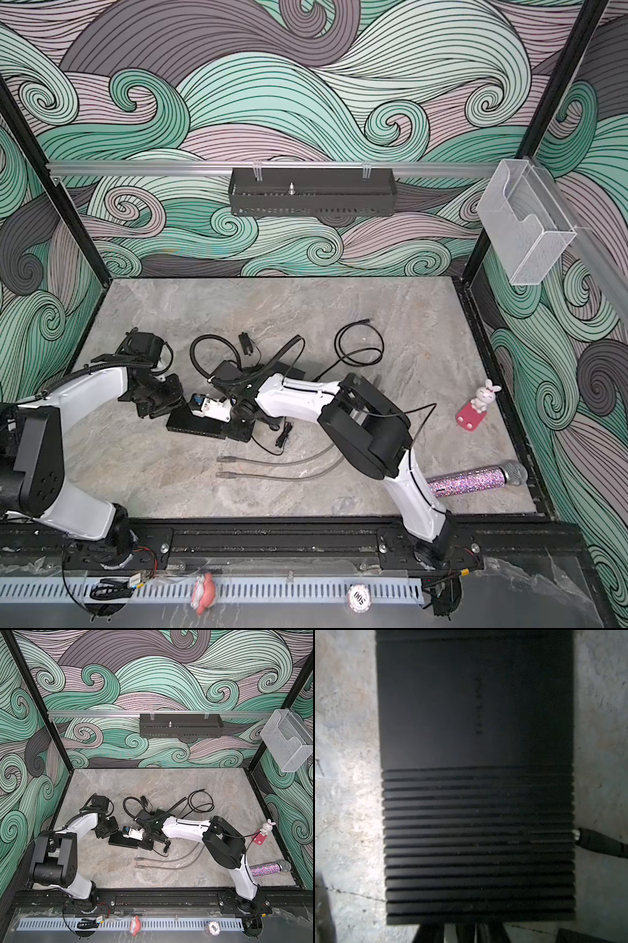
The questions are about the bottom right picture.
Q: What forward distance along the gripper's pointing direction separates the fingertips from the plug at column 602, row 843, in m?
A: 0.008 metres
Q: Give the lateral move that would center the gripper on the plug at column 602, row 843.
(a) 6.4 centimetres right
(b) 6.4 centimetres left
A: a
